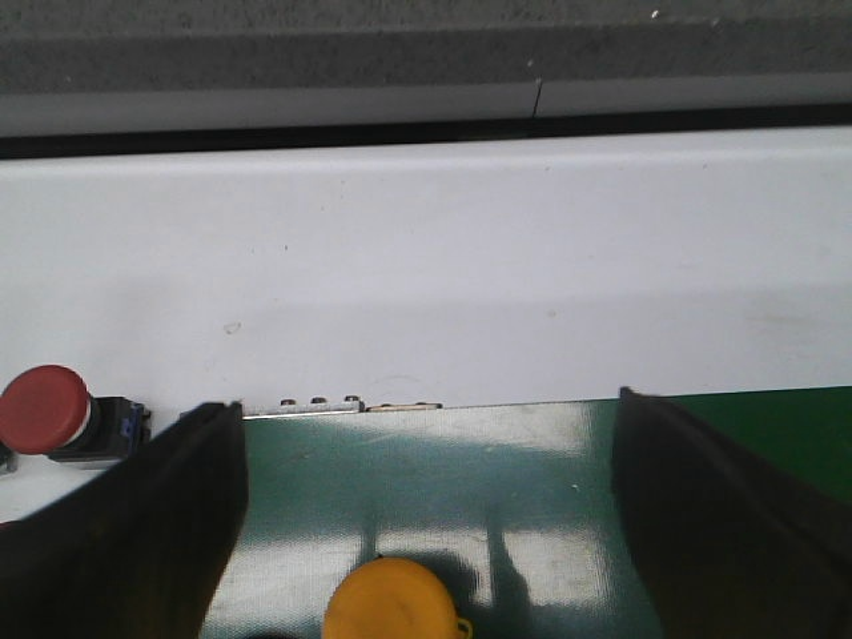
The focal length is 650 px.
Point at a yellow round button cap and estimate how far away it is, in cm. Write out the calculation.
Pixel: (396, 603)
Endpoints: (332, 597), (451, 597)
Apparent span = 451 − 332 = 119 px
Actual span ≈ 3.9 cm
Depth = focal length × actual span ÷ apparent span = 650 × 3.9 ÷ 119 = 21.3 cm
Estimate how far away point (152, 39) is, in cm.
32.3
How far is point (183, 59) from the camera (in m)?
0.338
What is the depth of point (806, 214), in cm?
38.8
